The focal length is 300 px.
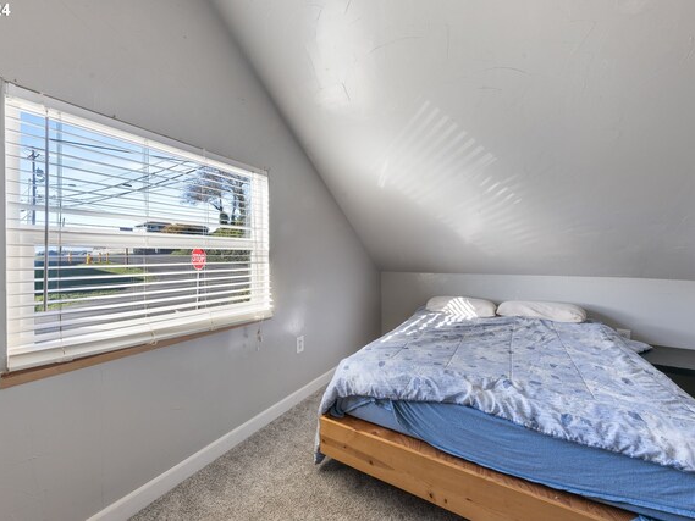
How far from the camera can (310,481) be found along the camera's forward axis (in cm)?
152

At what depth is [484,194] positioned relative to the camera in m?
2.11

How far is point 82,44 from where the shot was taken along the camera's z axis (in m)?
1.17

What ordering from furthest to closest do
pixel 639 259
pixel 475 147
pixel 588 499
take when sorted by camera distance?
pixel 639 259
pixel 475 147
pixel 588 499

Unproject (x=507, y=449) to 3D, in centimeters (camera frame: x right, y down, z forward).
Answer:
(61, 72, 116)

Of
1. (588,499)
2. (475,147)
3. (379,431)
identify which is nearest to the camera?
(588,499)

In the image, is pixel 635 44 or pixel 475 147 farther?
pixel 475 147

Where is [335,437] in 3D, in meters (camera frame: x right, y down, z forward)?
(-0.06, 0.88, 1.51)

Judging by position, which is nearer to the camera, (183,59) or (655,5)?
(655,5)

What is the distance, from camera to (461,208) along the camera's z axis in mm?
2283

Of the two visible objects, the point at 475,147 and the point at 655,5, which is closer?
the point at 655,5

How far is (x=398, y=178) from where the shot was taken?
2.21 metres

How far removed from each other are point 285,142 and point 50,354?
1.71 metres

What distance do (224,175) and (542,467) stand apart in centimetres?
203

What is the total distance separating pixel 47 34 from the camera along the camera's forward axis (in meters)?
1.09

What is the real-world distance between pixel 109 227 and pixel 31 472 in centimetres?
92

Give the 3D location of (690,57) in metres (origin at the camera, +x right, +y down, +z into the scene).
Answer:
(1.37, -0.81, 1.22)

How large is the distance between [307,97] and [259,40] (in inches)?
15.0

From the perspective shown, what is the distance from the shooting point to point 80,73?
3.84 feet

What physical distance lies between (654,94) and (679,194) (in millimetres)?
718

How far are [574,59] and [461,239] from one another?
4.81ft

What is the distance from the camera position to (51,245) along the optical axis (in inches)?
44.0

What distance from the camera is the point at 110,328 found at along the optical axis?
1285 mm
